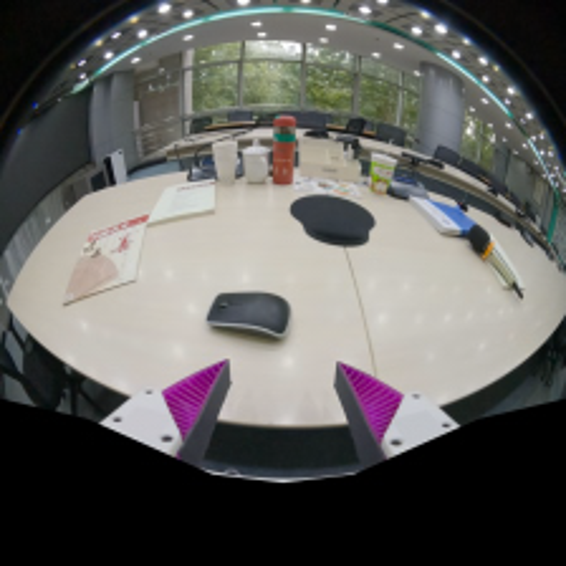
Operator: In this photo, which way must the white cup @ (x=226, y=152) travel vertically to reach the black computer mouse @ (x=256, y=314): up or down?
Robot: down
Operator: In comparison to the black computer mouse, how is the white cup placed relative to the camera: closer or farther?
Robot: farther
